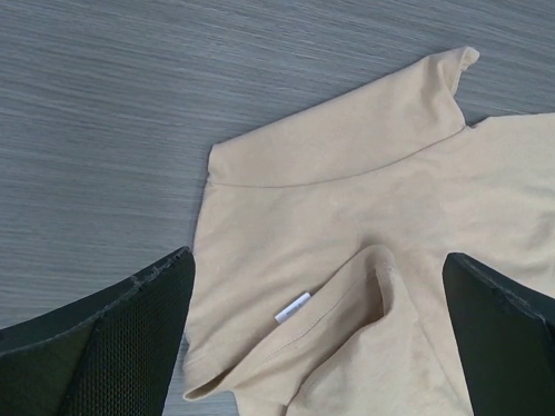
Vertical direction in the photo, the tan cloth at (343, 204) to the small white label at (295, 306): down.
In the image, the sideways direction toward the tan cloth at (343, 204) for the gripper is right.
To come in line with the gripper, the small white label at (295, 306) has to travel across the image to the right.
